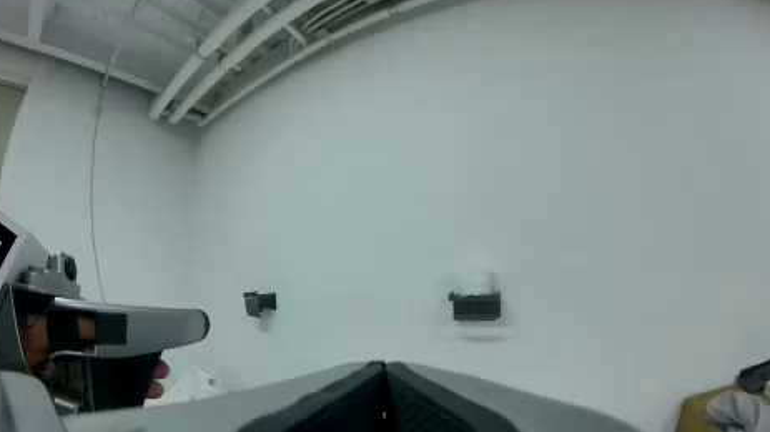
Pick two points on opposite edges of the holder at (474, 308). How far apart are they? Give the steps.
Actual span ≈ 16.6 cm
Edge pixels: (453, 307), (501, 307)
Span in pixels = 501 − 453 = 48 px
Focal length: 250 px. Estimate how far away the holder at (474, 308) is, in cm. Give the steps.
Distance from the camera = focal length × actual span / span in pixels = 250 × 16.6 / 48 = 86.5 cm
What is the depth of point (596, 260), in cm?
67.2
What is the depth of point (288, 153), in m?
1.387
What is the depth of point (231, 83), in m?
1.956
